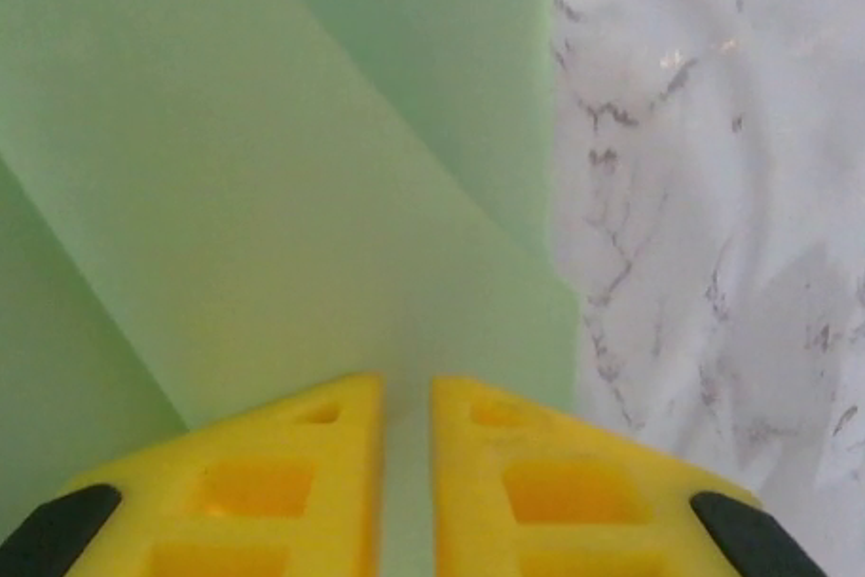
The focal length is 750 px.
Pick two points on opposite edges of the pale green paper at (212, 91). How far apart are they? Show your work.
Physical span ≈ 2.8 cm
Edge pixels: (55, 234), (304, 8)
Span in pixels = √((304 - 55)² + (234 - 8)²) = 336 px
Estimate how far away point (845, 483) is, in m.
0.227
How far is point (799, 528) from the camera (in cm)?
21.0
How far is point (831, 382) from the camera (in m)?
0.201
